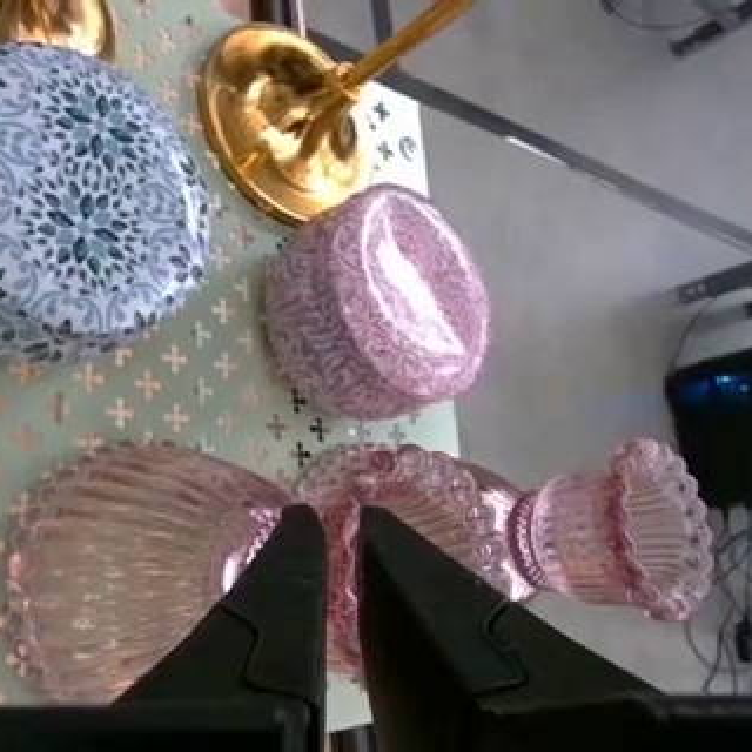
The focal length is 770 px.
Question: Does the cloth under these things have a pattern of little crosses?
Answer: Yes, small metallic crosses.

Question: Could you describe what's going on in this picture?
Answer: A dark two-fingered gripper reaches over a surface covered in a pale green cloth with small metallic crosses. On it are ribbed pink glass pieces with scalloped edges, two rounded patterned items and shiny gold stands. Beyond the edge is a grey floor with some dark equipment and cables.

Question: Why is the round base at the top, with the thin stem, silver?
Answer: It isn't silver; that base and its stem are shiny gold.

Question: I'm curious how wide the pink patterned holder @ (381, 297) is.
Answer: around 6.4 centimeters

Question: Which would the camera see as farther away: the pink patterned holder @ (381, 297) or the blue patterned holder @ (52, 200)?
Answer: the pink patterned holder

